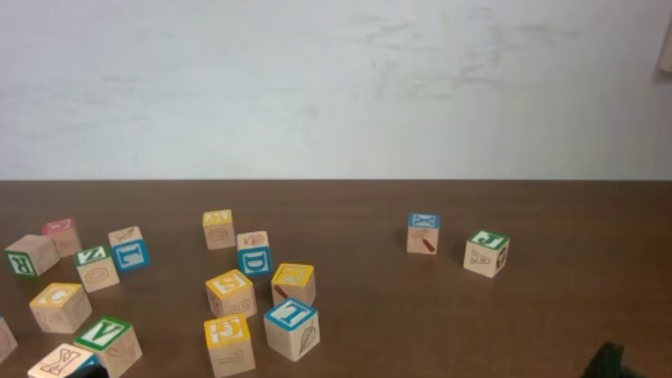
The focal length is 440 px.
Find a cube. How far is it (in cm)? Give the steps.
Location: (227, 333)
Edges: (224, 316), (235, 372)
Size in pixels = √((235 - 224)² + (372 - 316)²) = 57 px
True size ≈ 4.1 cm
Depth = focal length · true size / size in pixels = 440 · 4.1 / 57 = 31.6 cm
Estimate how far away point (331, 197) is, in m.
0.58
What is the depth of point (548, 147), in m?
0.58
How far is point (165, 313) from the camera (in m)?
0.39
